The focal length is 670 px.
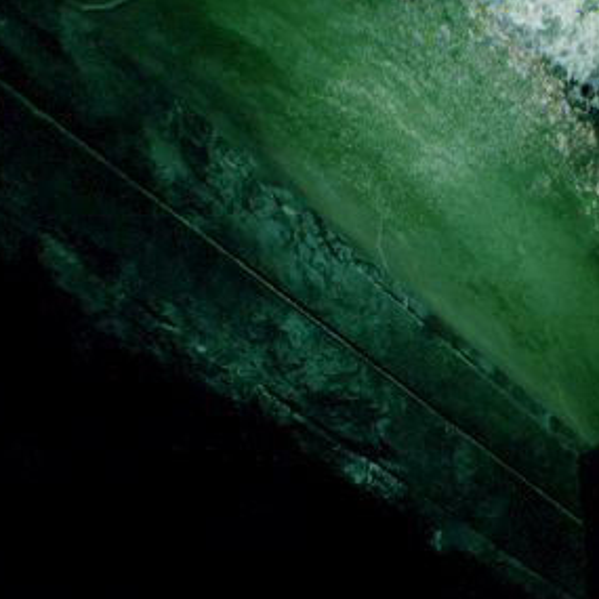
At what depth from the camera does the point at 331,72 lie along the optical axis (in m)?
3.87

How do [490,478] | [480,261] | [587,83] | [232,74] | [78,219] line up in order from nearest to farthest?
[78,219] → [490,478] → [232,74] → [480,261] → [587,83]

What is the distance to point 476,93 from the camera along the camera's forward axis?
16.2ft

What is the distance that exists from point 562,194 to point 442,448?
3826mm

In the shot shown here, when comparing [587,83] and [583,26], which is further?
[587,83]

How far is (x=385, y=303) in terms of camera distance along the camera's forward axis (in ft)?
7.01

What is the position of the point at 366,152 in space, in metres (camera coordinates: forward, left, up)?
(3.65, -0.38, 0.77)

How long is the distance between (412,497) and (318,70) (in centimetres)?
270

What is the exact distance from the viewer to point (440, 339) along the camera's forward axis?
2.22 m

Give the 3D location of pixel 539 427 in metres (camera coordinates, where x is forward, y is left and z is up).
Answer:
(2.33, -0.88, -0.48)

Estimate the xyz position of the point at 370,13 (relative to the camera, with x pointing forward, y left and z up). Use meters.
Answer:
(4.59, -0.51, 1.87)

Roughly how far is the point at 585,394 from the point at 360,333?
2115 mm

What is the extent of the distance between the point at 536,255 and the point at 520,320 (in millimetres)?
1182

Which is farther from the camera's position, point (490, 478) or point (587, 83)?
point (587, 83)

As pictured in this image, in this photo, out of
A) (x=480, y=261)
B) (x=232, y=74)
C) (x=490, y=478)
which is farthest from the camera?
(x=480, y=261)

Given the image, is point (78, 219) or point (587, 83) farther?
point (587, 83)

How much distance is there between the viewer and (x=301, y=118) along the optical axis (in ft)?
10.2

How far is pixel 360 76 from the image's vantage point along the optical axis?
4.10 metres

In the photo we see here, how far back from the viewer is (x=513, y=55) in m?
5.44

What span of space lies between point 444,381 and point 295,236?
2.14 feet

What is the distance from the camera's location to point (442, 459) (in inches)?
74.6

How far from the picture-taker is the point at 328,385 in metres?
1.77

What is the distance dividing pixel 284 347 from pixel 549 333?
2.39m
